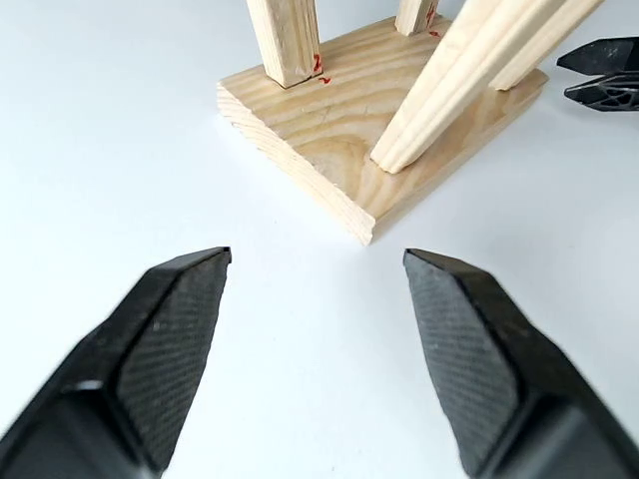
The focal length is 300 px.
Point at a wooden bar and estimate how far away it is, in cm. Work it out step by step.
Pixel: (285, 24)
Opposite edges: (258, 44), (318, 38)
Size in pixels = sqrt((318 - 258)**2 + (44 - 38)**2) = 60 px
Actual size ~ 3.8 cm
Distance from the camera = focal length * actual size / size in pixels = 300 * 3.8 / 60 = 19.0 cm
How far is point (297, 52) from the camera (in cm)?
19.3
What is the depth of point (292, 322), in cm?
15.4
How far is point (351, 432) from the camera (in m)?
0.134
